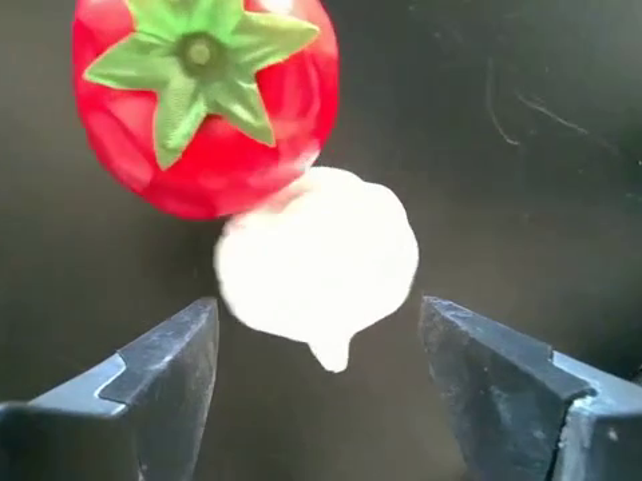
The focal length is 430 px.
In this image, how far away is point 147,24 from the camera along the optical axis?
0.273 feet

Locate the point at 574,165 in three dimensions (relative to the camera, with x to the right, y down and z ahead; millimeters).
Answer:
(89, -27, 162)

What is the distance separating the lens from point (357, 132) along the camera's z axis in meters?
0.15

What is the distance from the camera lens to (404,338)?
0.17m

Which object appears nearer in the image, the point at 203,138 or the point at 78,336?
the point at 203,138

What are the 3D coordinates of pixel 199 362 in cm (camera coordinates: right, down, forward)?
(-2.4, 2.4, 8.5)

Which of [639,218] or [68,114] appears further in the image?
[639,218]

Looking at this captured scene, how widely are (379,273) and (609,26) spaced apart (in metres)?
0.12

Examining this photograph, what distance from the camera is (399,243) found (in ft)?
0.40

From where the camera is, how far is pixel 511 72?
153 millimetres

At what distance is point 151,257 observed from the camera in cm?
15.2

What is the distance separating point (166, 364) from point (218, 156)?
47 mm

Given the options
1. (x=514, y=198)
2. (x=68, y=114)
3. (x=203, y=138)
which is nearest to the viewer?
(x=203, y=138)

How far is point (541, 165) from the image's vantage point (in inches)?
6.32

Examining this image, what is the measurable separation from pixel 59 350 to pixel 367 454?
0.414 feet

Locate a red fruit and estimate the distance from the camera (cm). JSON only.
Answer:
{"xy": [201, 99], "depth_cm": 8.8}

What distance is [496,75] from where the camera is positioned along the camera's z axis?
0.502ft

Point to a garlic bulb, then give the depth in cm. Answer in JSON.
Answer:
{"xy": [316, 261], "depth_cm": 11.5}

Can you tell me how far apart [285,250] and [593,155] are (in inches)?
4.74
